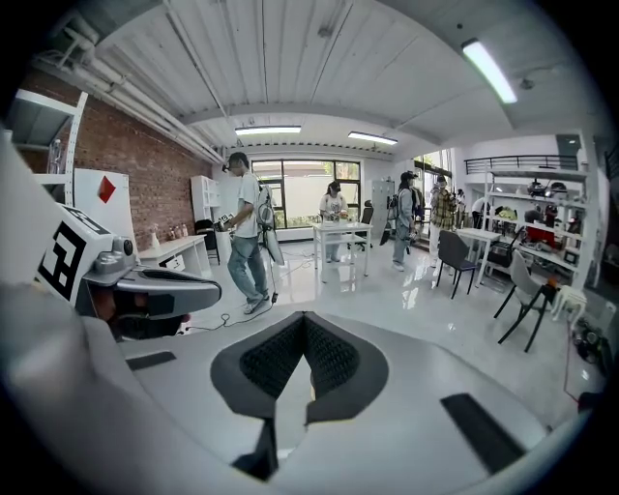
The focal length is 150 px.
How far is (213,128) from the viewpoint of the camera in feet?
7.400

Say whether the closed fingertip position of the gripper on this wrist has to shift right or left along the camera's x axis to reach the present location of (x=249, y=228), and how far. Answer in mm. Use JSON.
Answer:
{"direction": "left", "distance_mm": 528}

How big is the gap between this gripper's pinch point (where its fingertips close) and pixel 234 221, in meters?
1.273

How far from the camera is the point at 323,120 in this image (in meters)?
2.505

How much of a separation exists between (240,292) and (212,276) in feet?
3.031

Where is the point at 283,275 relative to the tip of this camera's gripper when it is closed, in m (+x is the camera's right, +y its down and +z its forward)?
(-0.372, 0.469, 2.258)

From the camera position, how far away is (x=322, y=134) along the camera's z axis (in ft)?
10.444

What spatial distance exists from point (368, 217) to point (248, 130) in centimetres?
309.3

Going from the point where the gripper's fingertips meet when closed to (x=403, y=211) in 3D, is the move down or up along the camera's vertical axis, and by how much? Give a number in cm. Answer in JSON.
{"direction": "up", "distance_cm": 53.6}

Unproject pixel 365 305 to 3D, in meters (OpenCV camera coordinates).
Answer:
(0.651, 0.699, 1.498)

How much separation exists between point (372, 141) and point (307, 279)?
4.122 m

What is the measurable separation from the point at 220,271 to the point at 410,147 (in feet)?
19.264

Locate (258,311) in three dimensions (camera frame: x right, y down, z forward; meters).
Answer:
(-0.528, 0.752, 1.480)

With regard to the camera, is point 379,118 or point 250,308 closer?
point 250,308

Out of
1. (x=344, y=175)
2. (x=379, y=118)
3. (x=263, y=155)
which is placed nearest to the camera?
(x=379, y=118)

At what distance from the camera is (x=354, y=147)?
3.954 metres

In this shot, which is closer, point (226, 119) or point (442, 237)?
point (442, 237)

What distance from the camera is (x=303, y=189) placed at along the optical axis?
14.693 ft

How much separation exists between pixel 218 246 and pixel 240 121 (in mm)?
2627

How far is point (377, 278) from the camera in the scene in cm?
204.8

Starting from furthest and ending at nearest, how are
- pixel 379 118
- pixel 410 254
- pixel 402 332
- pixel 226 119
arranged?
pixel 410 254 > pixel 379 118 > pixel 226 119 > pixel 402 332

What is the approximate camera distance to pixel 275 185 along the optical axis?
4260 mm

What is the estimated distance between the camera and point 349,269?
96.76 inches

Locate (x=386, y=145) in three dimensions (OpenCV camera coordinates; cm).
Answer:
(239.2, -295.0, 359.5)

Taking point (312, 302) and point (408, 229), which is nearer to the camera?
point (312, 302)

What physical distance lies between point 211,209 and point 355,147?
4.515 meters

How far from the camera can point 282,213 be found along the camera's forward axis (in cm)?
451.9
